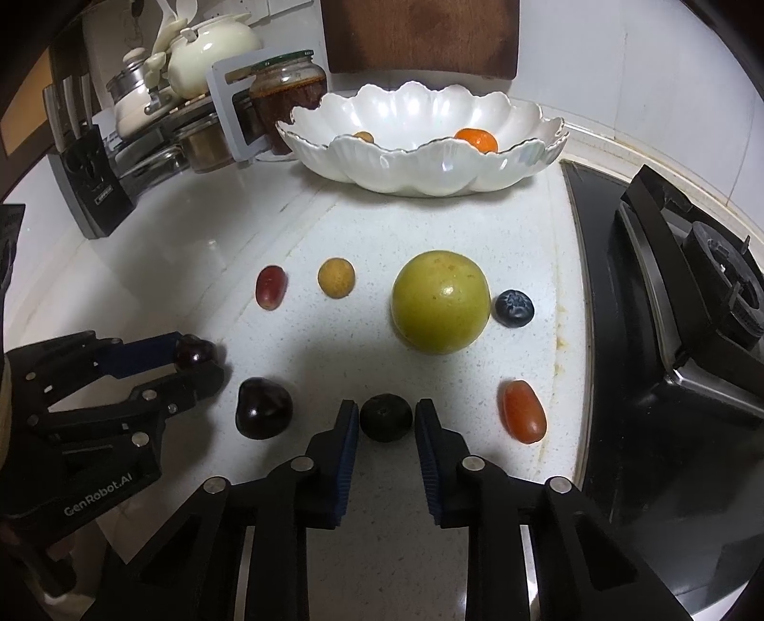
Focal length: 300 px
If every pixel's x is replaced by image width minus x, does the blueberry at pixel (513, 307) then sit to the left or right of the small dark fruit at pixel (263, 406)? Left.
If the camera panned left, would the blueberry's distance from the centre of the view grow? Yes.
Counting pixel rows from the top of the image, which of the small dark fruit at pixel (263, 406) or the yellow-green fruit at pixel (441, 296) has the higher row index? The small dark fruit.
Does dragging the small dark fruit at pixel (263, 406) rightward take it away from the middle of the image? No.
